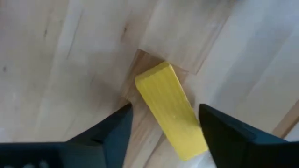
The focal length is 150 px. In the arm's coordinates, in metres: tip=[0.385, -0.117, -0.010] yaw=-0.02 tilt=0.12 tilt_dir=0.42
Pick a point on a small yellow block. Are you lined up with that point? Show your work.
Small yellow block: pixel (172, 110)
Going straight down, the gripper lands at: (167, 110)
Gap right in the image ≈ 0.000 m
Gap up in the image ≈ 0.009 m
Image right, in the arm's axes = (cos(yaw), sin(yaw)) = (cos(-0.02), sin(-0.02)) = (1.000, -0.020)
Image up, in the arm's axes = (-sin(yaw), cos(yaw)) = (0.020, 1.000)
Move = gap right × image right + gap up × image up = 0.000 × (1.000, -0.020) + 0.009 × (0.020, 1.000) = (0.000, 0.009) m
New position = tip + move = (0.385, -0.117) + (0.000, 0.009) = (0.385, -0.108) m
Distance to move = √(0.000² + 0.009²) = 0.009 m
Lined up (within 0.02 m)? 0.009 < 0.02, so yes
